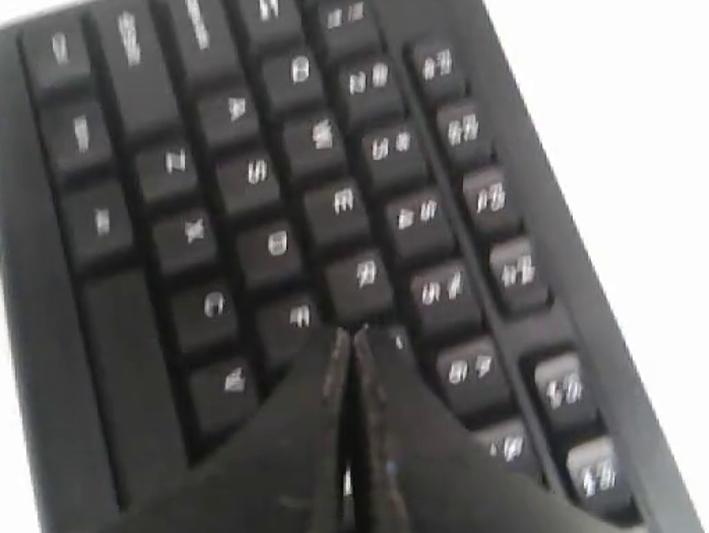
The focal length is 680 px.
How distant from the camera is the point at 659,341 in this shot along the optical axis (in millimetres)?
189

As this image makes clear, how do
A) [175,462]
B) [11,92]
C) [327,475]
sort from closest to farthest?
[327,475] → [175,462] → [11,92]

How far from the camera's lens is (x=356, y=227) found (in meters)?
0.172

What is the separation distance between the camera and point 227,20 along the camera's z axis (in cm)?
18.4

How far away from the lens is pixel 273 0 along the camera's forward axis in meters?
0.184

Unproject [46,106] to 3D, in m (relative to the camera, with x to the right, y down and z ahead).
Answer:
(-0.083, -0.043, 0.181)

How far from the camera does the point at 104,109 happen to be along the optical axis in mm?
180

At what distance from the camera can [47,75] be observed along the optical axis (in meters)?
0.181

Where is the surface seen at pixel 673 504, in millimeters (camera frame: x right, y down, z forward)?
(72, 54, 163)

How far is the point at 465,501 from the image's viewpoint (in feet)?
0.214

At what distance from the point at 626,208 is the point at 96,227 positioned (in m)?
0.144

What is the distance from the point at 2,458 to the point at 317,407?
0.128 m

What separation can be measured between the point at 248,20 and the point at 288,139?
0.036 m

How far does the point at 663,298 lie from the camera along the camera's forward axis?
191mm

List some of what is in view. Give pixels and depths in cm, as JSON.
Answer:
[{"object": "blurred letter keys", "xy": [277, 247], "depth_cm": 17.2}]

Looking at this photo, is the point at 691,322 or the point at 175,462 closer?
the point at 175,462

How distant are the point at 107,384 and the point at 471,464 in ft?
0.384

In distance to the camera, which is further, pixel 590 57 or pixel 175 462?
pixel 590 57
